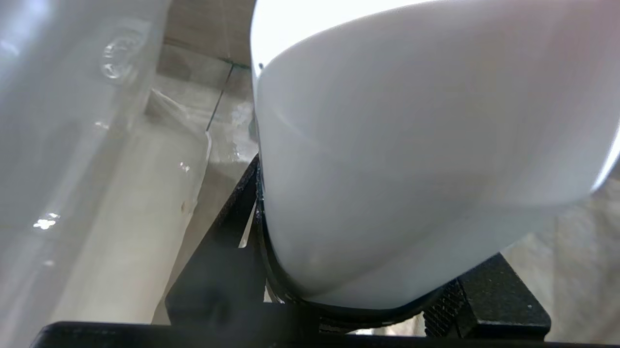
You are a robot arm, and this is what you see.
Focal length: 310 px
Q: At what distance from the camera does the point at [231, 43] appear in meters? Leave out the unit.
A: 0.586
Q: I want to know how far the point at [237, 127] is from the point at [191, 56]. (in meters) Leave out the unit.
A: 0.171
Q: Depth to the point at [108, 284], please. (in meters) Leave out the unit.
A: 0.418
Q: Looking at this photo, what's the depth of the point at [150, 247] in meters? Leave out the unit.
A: 0.453
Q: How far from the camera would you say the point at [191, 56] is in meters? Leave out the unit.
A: 0.607
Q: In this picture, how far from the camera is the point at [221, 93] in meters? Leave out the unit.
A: 0.620
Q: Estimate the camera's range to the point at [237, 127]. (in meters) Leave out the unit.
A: 0.589
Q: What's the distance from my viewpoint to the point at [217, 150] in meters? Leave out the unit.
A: 0.562
